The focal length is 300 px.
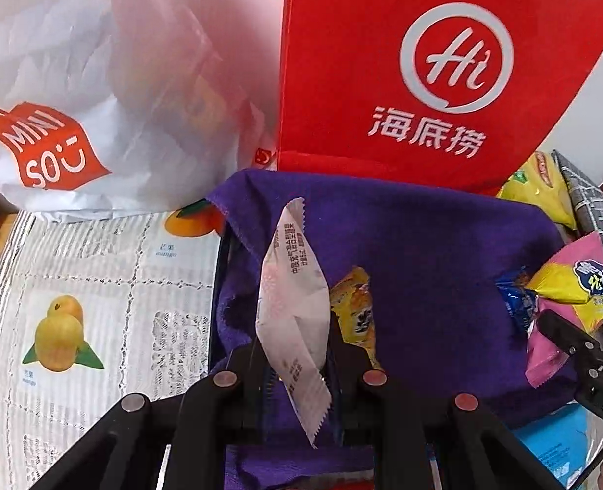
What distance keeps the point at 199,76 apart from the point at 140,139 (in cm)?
5.9

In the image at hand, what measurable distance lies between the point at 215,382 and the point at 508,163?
0.903 ft

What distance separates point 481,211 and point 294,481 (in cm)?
27.4

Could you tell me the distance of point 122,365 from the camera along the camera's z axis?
174 mm

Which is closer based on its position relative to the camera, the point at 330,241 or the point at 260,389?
the point at 260,389

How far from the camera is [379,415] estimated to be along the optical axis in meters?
0.06

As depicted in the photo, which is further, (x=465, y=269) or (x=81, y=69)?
(x=465, y=269)

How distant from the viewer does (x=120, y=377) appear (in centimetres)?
16.9

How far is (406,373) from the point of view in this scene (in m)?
0.19

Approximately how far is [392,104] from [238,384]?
7.51 inches

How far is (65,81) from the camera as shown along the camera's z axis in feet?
0.33

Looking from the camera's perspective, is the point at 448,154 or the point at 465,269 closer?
the point at 448,154

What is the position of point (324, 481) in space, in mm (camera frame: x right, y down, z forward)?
(15, 147, 144)

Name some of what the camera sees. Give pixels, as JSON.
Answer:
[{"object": "thin white sachet", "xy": [290, 296]}]

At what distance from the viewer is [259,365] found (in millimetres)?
80

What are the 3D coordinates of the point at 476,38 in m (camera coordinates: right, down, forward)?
(0.108, -0.127, 0.130)

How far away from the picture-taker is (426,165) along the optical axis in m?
0.23

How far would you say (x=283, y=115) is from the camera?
0.20 meters
